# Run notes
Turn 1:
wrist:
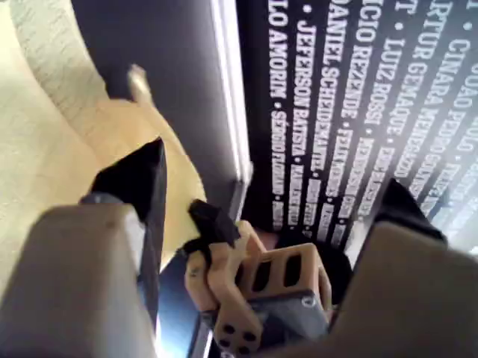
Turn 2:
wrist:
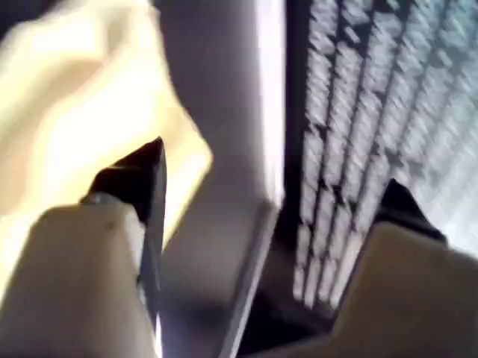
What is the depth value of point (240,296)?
0.738 m.
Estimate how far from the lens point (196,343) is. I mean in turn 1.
0.668 m.
